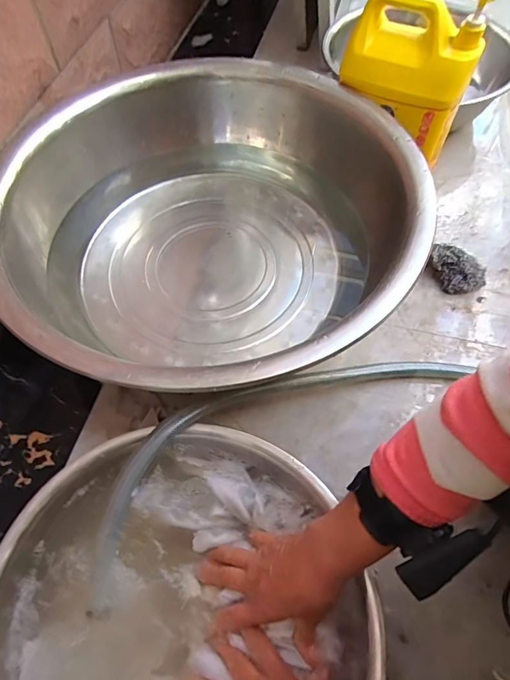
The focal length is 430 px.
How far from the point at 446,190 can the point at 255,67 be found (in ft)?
1.441

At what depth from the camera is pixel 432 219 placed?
21.96 inches

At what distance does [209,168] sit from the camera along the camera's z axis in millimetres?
816

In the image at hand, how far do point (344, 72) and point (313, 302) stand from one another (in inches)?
14.41

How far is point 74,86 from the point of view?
0.777 meters

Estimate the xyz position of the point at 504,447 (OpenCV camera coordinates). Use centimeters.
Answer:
(16.1, 7.0, 28.1)

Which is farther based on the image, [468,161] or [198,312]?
[468,161]

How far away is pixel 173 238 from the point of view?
762mm

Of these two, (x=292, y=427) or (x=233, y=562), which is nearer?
(x=233, y=562)

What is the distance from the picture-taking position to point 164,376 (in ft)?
1.438

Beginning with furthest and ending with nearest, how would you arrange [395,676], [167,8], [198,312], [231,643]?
[167,8] → [198,312] → [395,676] → [231,643]

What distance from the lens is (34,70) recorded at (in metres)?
0.683

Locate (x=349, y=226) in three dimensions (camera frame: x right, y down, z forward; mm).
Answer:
(163, -193, 762)

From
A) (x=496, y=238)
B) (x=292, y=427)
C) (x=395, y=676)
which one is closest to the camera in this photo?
(x=395, y=676)

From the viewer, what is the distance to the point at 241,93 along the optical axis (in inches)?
30.20

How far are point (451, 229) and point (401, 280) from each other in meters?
0.407

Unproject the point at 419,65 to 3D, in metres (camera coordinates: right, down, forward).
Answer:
(0.238, -0.396, 0.660)

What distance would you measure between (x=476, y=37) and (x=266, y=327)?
49.8 centimetres

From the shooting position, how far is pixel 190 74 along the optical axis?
2.459ft

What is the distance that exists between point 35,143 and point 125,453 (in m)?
0.403

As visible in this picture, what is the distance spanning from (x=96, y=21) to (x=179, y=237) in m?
0.444

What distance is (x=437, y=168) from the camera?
0.905 m
